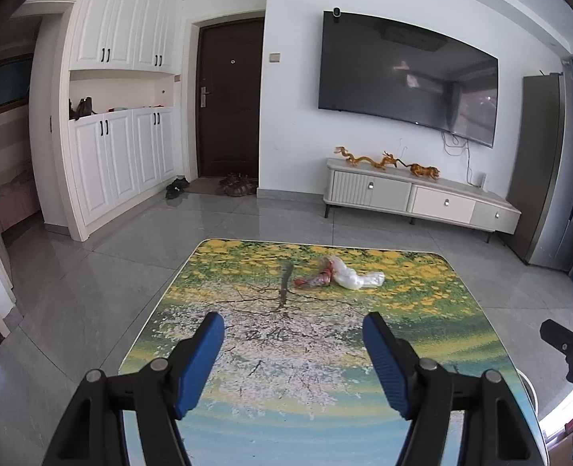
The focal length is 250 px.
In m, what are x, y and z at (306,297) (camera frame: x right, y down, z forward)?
(0.034, 0.106, 0.398)

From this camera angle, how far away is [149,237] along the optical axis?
1512mm

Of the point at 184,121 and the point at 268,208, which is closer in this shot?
the point at 268,208

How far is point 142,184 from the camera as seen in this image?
208.0 cm

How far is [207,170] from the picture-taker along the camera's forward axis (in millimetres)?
2841

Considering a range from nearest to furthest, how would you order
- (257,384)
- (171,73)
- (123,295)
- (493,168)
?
(257,384)
(123,295)
(493,168)
(171,73)

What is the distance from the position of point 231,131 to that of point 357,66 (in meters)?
1.579

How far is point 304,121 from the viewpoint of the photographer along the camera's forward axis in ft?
6.014

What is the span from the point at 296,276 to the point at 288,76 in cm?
184.6

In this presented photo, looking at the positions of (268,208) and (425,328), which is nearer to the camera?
(425,328)

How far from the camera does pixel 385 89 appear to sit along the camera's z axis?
5.046ft

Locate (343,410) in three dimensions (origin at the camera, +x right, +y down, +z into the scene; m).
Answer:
(0.064, 0.200, 0.218)

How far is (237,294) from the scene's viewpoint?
39.8 centimetres

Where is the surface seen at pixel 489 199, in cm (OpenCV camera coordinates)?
(166.5, -31.3, 150.0)

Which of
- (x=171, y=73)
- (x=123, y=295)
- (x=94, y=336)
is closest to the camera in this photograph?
(x=94, y=336)

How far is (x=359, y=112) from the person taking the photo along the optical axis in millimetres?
1666

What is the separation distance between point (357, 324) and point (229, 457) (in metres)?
0.261

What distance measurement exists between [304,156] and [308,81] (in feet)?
2.125

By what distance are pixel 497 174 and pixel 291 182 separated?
1.985 metres

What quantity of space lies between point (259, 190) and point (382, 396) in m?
2.075

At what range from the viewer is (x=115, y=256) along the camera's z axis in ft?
4.217

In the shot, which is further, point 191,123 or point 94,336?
point 191,123

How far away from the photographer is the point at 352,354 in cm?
29.2
